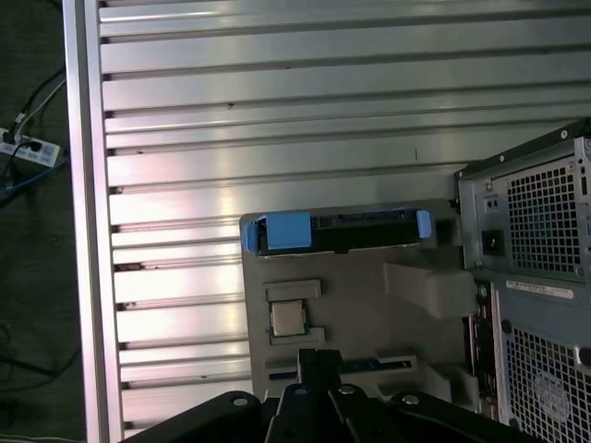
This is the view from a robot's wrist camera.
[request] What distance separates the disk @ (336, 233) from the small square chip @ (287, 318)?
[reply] 163 millimetres
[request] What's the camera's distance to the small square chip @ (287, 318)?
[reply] 358 millimetres
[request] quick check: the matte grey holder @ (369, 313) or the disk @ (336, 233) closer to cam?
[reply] the disk
